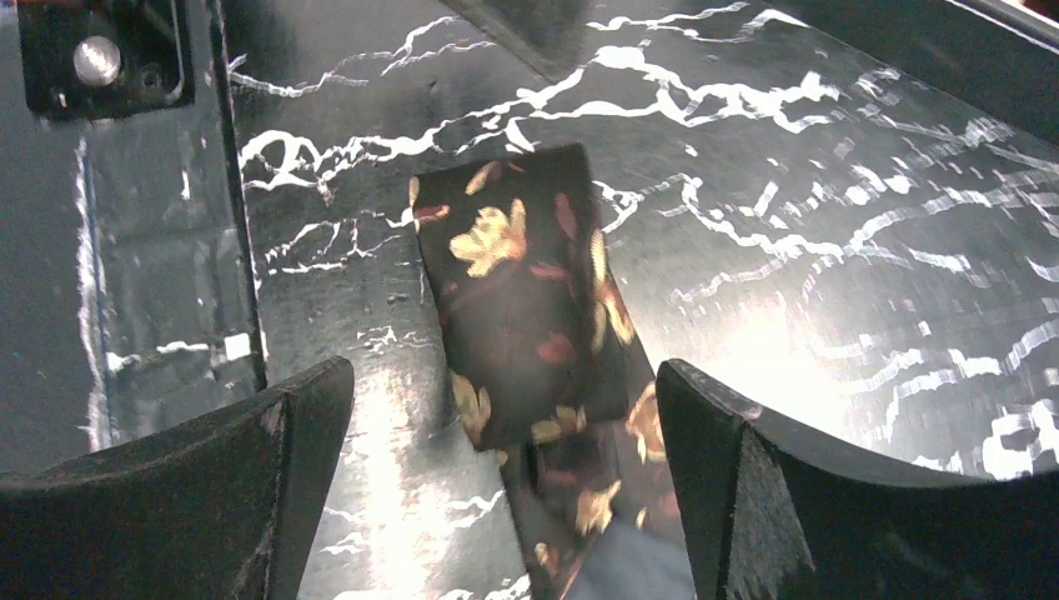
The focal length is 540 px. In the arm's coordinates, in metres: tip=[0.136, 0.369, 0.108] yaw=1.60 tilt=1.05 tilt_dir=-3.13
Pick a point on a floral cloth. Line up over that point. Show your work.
Floral cloth: at (550, 368)
Where the gripper would land: (503, 374)
Error right in the picture ~ 0.015 m
Error up in the picture ~ 0.003 m
Picture right, in the arm's axes = (cos(yaw), sin(yaw)) = (cos(1.60), sin(1.60)) = (-0.029, 1.000)
Picture up, in the arm's axes = (-sin(yaw), cos(yaw)) = (-1.000, -0.029)
Move = error right * picture right + error up * picture up = 0.015 * (-0.029, 1.000) + 0.003 * (-1.000, -0.029) = (-0.003, 0.015) m
New position = tip + move = (0.136, 0.369) + (-0.003, 0.015) = (0.133, 0.384) m
Length of the move = sqrt((-0.003)**2 + 0.015**2) = 0.015 m
Lined up before the move (within 0.02 m)? 0.015 < 0.02, so yes
